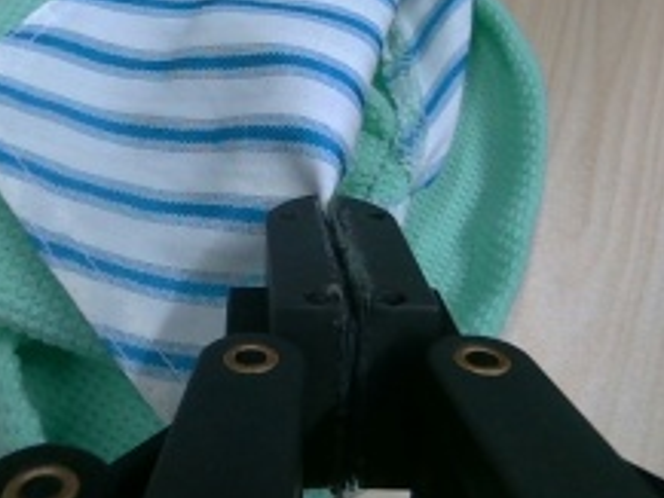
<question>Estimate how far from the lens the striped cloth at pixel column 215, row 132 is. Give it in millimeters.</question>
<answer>Approximately 99 millimeters</answer>
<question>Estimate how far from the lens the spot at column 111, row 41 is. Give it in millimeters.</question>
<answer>Approximately 107 millimeters</answer>
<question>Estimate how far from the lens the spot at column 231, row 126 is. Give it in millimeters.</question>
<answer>Approximately 99 millimeters</answer>
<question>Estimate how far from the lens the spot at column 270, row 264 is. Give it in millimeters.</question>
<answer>Approximately 83 millimeters</answer>
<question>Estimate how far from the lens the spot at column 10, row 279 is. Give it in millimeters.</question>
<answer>Approximately 95 millimeters</answer>
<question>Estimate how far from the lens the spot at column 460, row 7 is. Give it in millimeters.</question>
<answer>Approximately 159 millimeters</answer>
